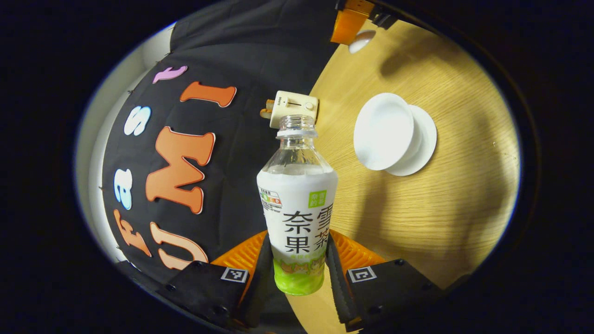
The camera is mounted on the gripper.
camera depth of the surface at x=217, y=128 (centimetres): 60.0
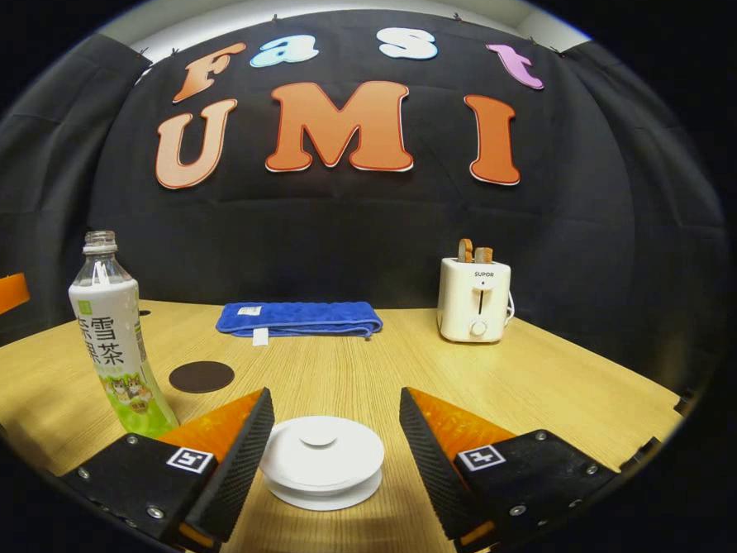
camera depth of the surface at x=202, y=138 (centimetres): 60.2
